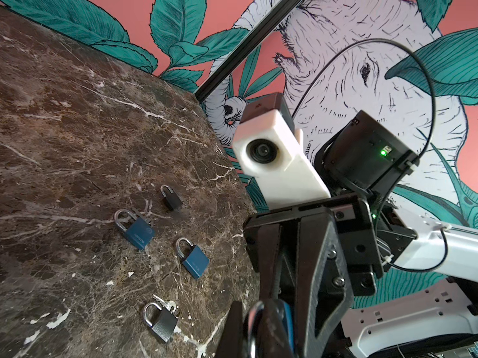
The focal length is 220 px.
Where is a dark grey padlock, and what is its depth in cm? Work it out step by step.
Pixel: (164, 325)
Edge pixels: (144, 306), (173, 332)
Size in the image = √((173 - 144)² + (332 - 306)²) = 39 px
Real size ≈ 5.1 cm
Distance = focal length · real size / size in the image = 220 · 5.1 / 39 = 28.8 cm
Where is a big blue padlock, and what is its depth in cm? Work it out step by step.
Pixel: (140, 232)
Edge pixels: (116, 211), (149, 242)
Size in the image = √((149 - 116)² + (242 - 211)²) = 45 px
Real size ≈ 6.6 cm
Distance = focal length · real size / size in the image = 220 · 6.6 / 45 = 32.3 cm
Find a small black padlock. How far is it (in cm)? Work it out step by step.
Pixel: (172, 200)
Edge pixels: (162, 185), (178, 209)
Size in the image = √((178 - 162)² + (209 - 185)²) = 29 px
Real size ≈ 5.6 cm
Distance = focal length · real size / size in the image = 220 · 5.6 / 29 = 42.5 cm
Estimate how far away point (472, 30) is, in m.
0.527
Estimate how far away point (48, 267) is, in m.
0.239
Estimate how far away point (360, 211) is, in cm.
15.8
